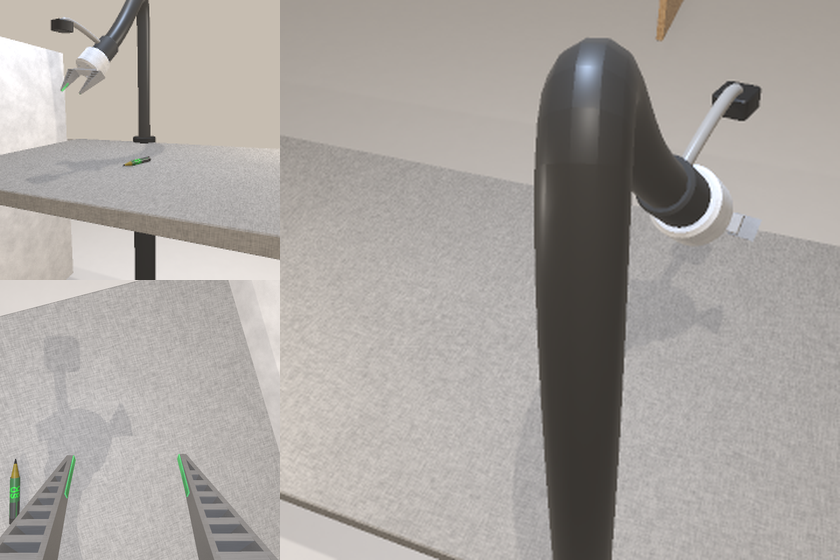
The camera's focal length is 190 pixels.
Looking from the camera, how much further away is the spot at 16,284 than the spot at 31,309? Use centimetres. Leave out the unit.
59.6

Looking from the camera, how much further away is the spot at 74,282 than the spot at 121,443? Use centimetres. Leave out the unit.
62.1

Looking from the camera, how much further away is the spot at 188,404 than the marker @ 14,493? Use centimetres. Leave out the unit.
6.6

